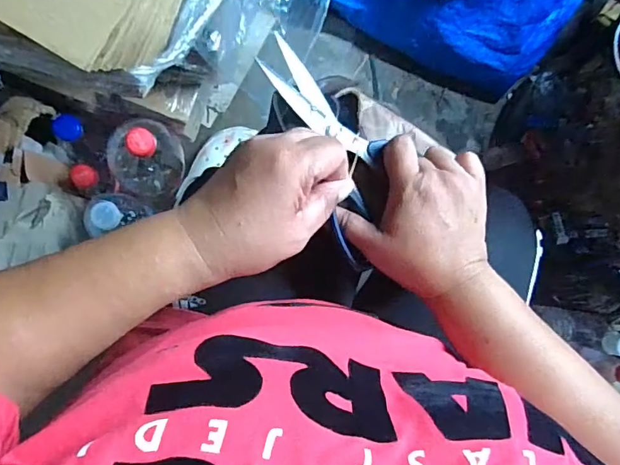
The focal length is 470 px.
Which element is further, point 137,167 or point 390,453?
point 137,167

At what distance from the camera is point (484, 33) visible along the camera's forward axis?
76.1 centimetres

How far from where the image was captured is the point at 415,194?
1.106 ft

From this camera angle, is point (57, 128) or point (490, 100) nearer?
point (57, 128)

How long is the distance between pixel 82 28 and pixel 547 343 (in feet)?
1.317

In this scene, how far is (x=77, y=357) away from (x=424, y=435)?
189 mm

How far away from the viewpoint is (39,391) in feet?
0.826

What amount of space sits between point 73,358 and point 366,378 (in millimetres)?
161

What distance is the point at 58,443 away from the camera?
17.8cm

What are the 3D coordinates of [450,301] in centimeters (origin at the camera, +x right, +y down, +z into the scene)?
(10.1, 5.1, 33.2)

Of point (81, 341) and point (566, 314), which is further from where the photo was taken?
point (566, 314)

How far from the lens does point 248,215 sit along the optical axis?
26.7 cm

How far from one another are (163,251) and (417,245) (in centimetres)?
17.6

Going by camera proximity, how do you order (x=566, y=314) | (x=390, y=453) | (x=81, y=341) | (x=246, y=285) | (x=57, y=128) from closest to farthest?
(x=390, y=453) < (x=81, y=341) < (x=246, y=285) < (x=57, y=128) < (x=566, y=314)

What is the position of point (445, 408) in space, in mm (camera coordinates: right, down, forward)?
(64, 84, 215)

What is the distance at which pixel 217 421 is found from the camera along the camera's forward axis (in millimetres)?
178

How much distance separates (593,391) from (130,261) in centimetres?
30.6

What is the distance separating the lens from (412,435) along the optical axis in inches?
7.93

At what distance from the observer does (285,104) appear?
33.5 cm

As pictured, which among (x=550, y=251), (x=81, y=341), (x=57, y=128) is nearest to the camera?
(x=81, y=341)

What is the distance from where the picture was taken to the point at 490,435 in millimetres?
200

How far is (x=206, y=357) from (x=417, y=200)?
19.4 centimetres

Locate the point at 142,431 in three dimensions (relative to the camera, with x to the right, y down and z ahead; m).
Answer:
(-0.064, 0.077, 0.172)
